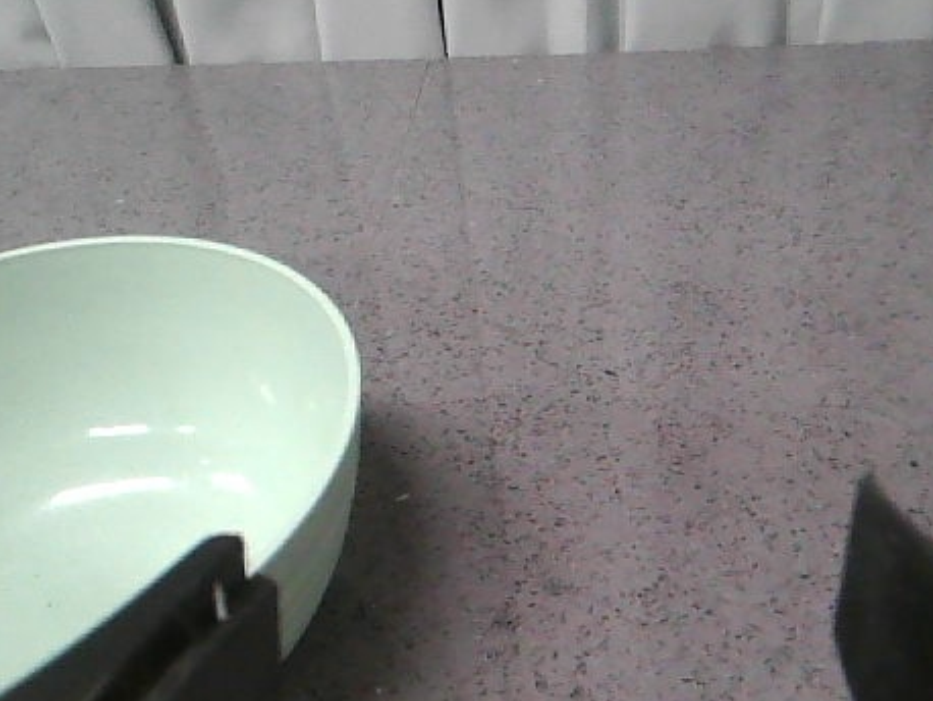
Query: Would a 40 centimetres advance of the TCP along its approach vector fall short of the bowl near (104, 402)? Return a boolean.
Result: false
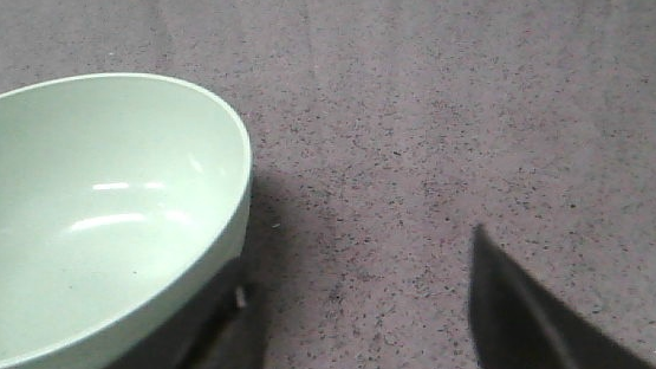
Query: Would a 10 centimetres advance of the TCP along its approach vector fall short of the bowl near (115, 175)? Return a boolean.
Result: true
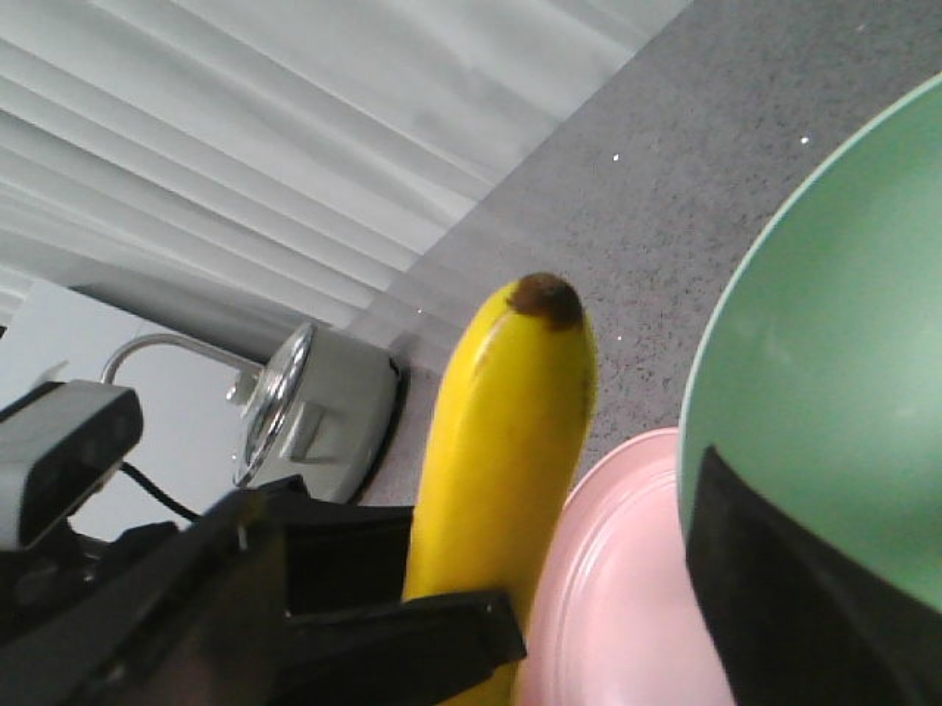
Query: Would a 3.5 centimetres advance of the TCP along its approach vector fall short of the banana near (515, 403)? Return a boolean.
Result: true
